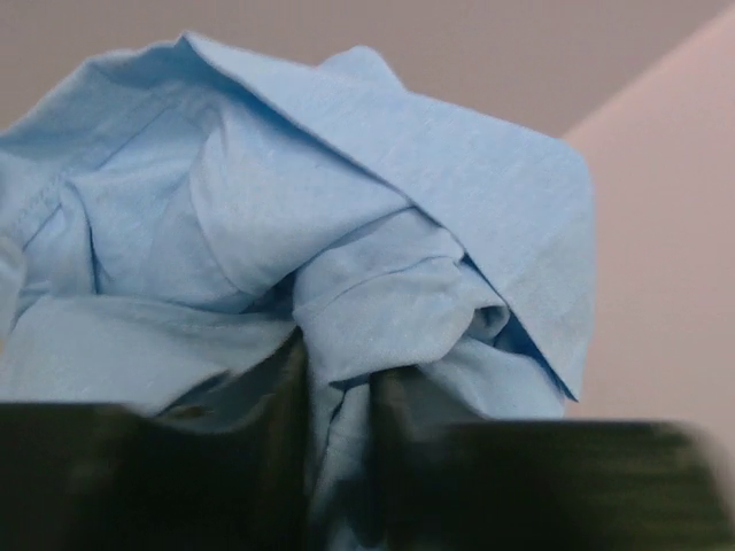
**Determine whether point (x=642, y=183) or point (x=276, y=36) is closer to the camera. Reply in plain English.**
The nearer one is point (x=276, y=36).

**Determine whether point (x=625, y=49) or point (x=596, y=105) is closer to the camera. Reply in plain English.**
The nearer one is point (x=625, y=49).

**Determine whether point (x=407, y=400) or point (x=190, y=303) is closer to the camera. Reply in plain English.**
The nearer one is point (x=407, y=400).

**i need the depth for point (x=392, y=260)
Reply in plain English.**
About 11.3 centimetres from the camera.

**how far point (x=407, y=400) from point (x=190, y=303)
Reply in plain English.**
Straight line: 8.0 centimetres.

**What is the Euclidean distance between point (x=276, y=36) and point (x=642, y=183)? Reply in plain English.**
Around 56.2 centimetres.

